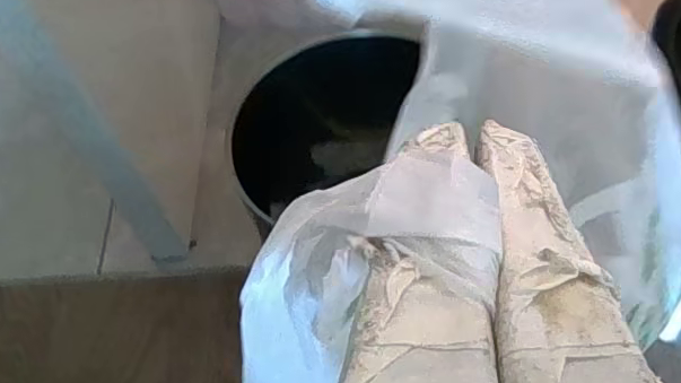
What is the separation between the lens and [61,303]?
33.21 inches

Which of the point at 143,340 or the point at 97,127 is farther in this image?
the point at 143,340

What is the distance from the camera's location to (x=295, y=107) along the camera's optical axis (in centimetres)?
62.7

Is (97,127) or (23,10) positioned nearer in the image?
(23,10)

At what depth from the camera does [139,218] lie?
0.777 metres

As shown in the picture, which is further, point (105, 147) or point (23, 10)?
point (105, 147)

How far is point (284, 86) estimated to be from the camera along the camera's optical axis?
60.8 cm

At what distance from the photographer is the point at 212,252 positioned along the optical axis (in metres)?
0.855

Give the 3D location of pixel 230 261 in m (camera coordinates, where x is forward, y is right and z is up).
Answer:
(0.847, -0.123, -0.080)

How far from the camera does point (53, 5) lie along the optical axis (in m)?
0.580

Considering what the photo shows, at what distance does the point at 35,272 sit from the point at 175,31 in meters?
0.319

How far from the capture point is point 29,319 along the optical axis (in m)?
0.838

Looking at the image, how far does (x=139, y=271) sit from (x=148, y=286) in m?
0.024

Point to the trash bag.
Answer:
(552,61)

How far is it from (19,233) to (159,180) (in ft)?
0.793

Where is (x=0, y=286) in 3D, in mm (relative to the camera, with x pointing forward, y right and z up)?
(864, -383, -108)

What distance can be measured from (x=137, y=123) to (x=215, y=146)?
0.213 meters

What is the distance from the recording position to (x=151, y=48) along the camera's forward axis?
0.776 metres
